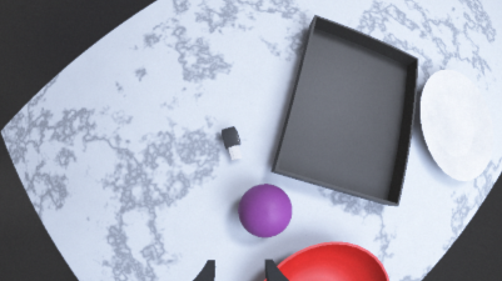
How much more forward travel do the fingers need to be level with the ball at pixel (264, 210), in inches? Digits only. 5.5
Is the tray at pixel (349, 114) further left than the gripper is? Nope.
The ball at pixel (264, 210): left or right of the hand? right
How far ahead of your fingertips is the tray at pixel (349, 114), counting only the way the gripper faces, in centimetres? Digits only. 23.6
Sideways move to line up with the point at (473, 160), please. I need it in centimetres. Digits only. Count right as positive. 35.4
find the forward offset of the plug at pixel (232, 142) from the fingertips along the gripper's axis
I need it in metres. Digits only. 0.206
